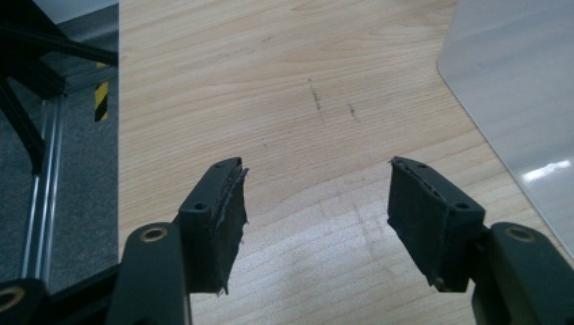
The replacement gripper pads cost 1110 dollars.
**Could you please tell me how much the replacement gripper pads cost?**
1110 dollars

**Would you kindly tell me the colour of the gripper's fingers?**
The gripper's fingers are black.

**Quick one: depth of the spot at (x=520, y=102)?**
15.0cm.

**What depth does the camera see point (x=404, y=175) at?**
I'd estimate 9.2cm.

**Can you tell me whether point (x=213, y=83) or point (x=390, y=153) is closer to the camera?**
That's point (x=390, y=153).

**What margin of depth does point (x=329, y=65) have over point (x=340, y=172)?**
It's 3.9cm deeper.

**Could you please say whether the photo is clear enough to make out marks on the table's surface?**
Yes, the photo is clear enough to show some dark scuff marks on the table.

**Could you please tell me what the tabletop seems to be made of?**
It seems to be made of wood or a wood-effect laminate.

